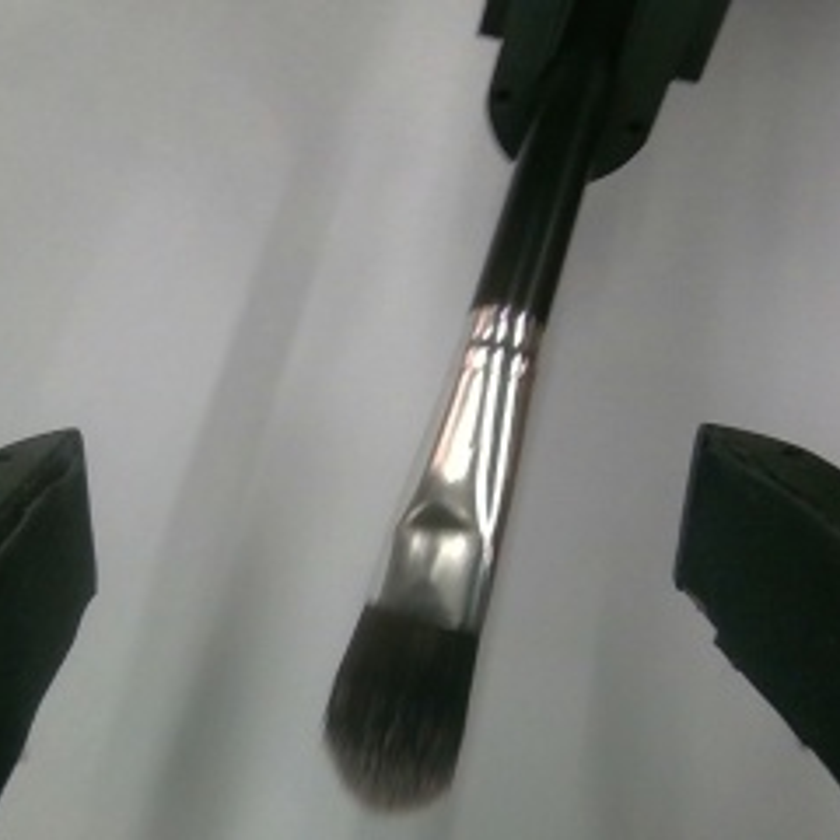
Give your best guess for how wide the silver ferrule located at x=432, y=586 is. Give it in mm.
13 millimeters.
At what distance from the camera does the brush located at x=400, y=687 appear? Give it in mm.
96 millimeters.
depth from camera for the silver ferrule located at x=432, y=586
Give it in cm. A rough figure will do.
10 centimeters.
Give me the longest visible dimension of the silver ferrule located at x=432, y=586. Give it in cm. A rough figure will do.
4 centimeters.
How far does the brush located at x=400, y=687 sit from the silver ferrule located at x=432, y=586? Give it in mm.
13 millimeters.
